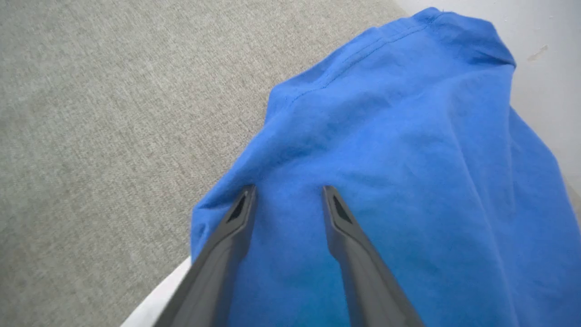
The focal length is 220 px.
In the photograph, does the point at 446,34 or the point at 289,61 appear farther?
the point at 446,34

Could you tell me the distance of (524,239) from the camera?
13.1cm

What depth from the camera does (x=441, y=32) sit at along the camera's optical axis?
0.162 meters

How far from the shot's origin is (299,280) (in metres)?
0.106

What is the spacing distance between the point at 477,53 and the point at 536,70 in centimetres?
5.6

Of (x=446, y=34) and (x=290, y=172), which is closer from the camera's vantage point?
(x=290, y=172)

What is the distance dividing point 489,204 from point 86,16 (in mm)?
282

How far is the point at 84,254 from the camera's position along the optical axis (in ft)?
0.329

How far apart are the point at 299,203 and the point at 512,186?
0.137 m

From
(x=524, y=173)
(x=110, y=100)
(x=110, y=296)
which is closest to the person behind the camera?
(x=110, y=296)

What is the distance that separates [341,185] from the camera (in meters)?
0.116

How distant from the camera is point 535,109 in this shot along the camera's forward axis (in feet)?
0.498

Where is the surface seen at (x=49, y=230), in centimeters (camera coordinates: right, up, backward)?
(-11.6, -2.4, -10.3)

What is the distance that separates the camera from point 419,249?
11.4 centimetres

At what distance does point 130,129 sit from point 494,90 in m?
0.229

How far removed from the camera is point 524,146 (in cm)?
14.6

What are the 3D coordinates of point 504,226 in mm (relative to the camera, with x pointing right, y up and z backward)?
(130, -28, -132)
